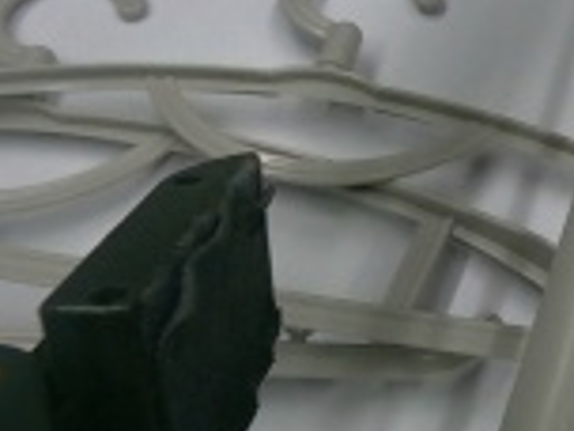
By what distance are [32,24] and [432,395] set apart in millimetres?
229

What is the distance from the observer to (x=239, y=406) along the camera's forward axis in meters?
0.096

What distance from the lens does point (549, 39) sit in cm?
31.7

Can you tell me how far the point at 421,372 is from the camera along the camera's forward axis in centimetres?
23.4

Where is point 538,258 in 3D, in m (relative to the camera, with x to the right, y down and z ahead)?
(0.078, 0.013, 0.246)

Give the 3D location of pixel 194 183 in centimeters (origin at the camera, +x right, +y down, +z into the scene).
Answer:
(-1.0, -0.4, 10.2)

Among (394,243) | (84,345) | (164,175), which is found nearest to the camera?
(84,345)

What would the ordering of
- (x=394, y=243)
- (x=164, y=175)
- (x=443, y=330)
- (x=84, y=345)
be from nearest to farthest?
(x=84, y=345), (x=443, y=330), (x=394, y=243), (x=164, y=175)

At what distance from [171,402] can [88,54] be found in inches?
11.33

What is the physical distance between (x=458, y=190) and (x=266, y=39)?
0.107 meters

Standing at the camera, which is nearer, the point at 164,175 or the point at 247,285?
the point at 247,285

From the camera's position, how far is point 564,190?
0.276 m

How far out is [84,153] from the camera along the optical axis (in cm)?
32.0

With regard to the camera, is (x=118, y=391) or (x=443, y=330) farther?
(x=443, y=330)

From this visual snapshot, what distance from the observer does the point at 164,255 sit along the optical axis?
0.279 ft

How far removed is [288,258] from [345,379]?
1.91 inches

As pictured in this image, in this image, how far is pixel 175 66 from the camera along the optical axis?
310 mm

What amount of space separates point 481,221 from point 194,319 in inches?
7.31

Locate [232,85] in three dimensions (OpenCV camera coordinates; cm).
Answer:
(-1.8, -4.7, 30.9)

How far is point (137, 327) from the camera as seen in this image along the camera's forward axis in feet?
0.252

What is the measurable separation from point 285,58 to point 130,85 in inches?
2.33

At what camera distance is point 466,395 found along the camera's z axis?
0.241 m

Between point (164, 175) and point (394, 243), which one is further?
point (164, 175)
